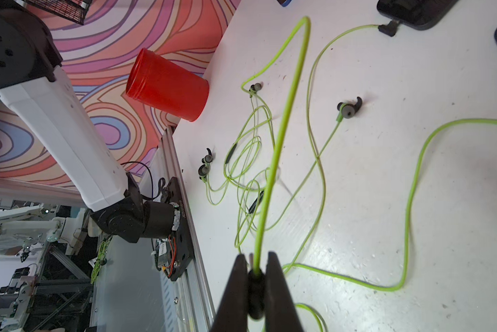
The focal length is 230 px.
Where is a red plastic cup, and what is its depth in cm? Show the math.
Position in the image: (163, 85)
Edges: (159, 108), (177, 65)
Apparent span = √((177 - 159)² + (108 - 65)²) = 47 px
Actual span ≈ 9.8 cm
Depth = focal length × actual span / apparent span = 230 × 9.8 / 47 = 48.0 cm
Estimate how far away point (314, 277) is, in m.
0.231
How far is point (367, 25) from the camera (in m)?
0.270
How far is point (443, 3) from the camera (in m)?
0.210
